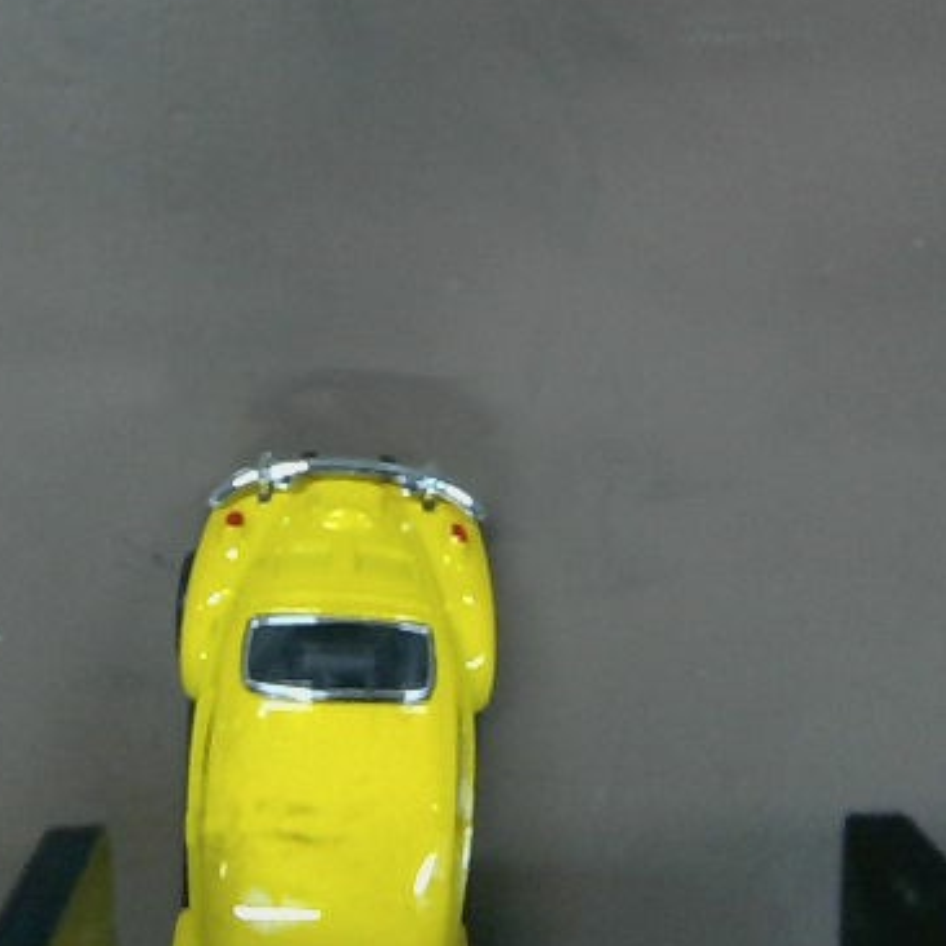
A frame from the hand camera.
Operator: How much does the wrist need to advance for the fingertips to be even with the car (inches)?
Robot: 0.3 inches.
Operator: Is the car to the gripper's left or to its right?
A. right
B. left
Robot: B
